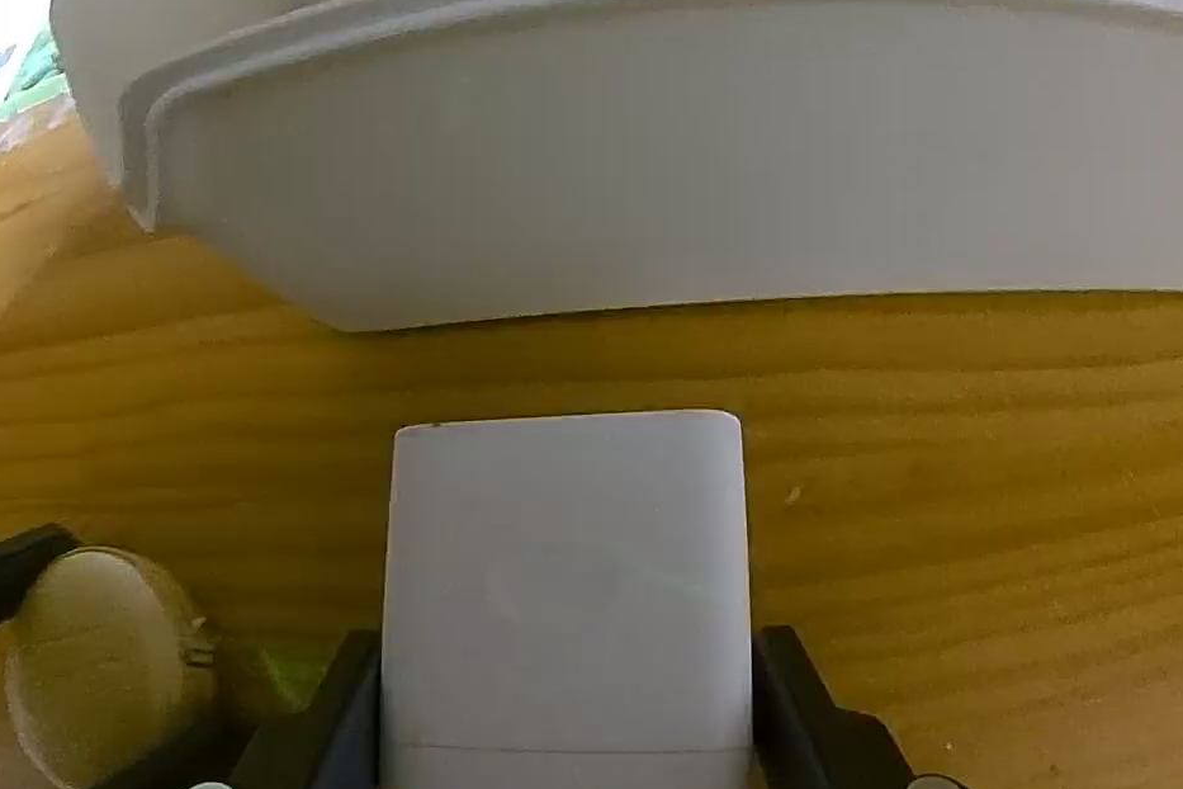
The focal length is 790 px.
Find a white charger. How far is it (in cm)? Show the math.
Pixel: (563, 608)
Endpoints: (383, 612), (751, 612)
Apparent span = 751 - 383 = 368 px
Real span: about 5.1 cm
Distance from the camera = focal length * real span / apparent span = 790 * 5.1 / 368 = 10.9 cm
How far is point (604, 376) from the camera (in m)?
0.14
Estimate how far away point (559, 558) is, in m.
0.10
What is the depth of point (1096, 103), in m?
0.07
